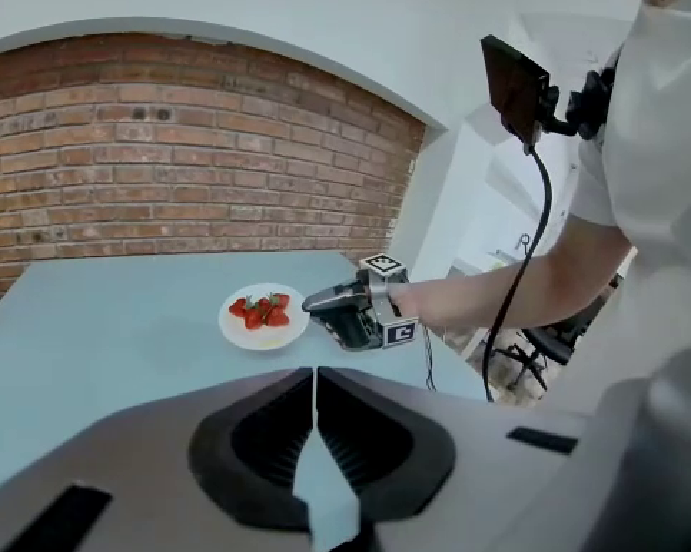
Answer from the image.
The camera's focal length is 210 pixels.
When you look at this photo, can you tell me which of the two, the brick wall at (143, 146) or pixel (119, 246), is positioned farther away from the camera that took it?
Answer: pixel (119, 246)
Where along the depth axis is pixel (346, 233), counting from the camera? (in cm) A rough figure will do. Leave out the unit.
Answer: 100
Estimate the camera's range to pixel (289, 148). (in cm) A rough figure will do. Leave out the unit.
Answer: 65
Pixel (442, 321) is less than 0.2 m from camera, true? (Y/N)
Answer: N
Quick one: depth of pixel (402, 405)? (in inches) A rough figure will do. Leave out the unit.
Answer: 3
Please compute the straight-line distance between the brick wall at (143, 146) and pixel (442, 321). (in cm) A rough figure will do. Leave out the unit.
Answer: 84
